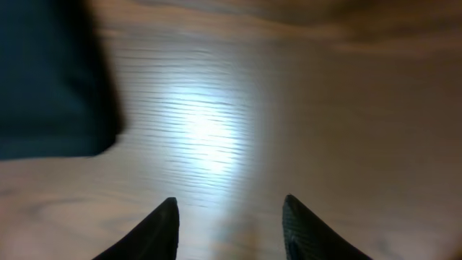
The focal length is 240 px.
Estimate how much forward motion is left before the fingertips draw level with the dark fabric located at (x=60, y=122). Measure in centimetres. 11.3 centimetres
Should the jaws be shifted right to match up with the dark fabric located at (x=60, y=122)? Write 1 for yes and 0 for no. 0
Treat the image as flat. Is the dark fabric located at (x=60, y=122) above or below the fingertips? above
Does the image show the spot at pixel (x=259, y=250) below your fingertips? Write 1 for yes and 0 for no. 1
